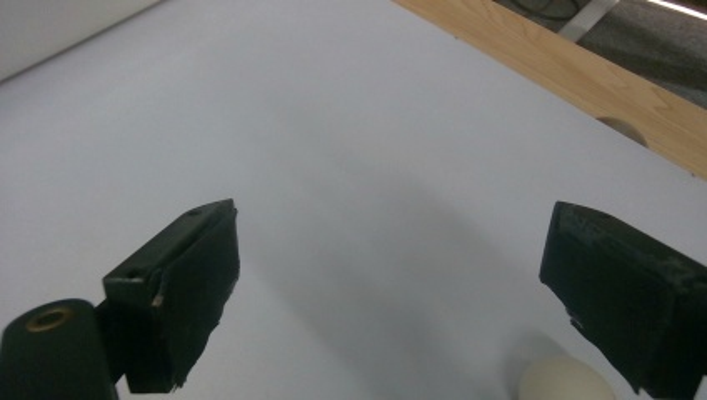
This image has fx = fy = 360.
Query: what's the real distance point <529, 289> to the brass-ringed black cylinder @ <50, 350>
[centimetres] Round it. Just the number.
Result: 22
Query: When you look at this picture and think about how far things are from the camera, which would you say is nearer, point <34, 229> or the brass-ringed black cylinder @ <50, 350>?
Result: brass-ringed black cylinder @ <50, 350>
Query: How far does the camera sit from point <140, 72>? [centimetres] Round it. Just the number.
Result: 28
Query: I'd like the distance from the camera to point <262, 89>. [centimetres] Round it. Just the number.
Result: 28
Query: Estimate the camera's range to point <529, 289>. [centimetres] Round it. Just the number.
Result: 21
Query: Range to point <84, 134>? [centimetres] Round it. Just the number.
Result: 25
